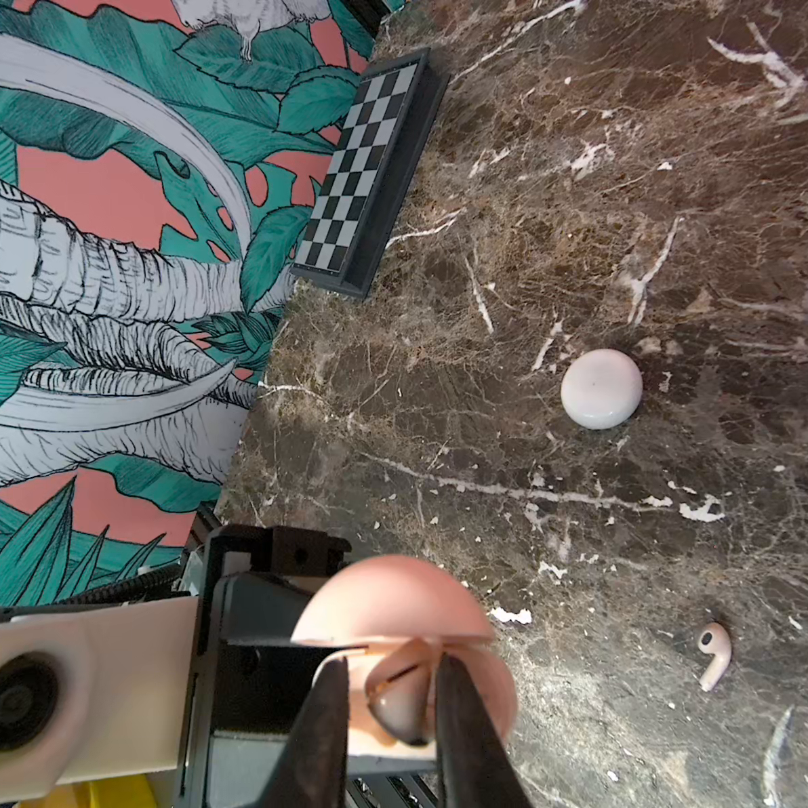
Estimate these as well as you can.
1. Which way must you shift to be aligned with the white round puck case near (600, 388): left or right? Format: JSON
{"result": "right"}
